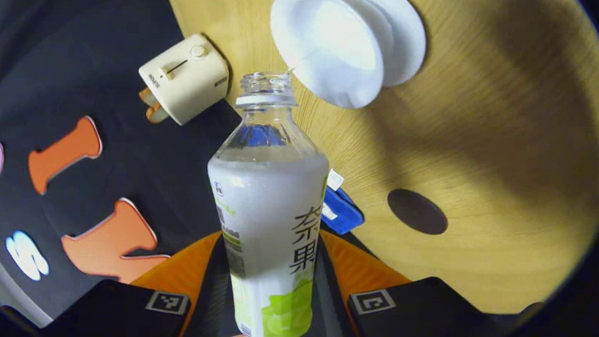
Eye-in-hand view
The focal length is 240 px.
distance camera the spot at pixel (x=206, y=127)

651 millimeters or so.

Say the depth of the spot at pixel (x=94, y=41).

The spot at pixel (x=94, y=41) sits about 488 millimeters away.

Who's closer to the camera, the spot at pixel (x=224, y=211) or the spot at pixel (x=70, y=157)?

The spot at pixel (x=224, y=211) is the nearer one.

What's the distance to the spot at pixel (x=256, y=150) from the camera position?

Somewhere near 98 millimeters.

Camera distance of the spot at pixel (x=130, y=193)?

Close to 529 millimeters.

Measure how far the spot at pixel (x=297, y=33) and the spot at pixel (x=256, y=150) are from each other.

Roughly 116 millimeters.

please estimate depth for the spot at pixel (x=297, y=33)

It's roughly 147 millimeters from the lens.

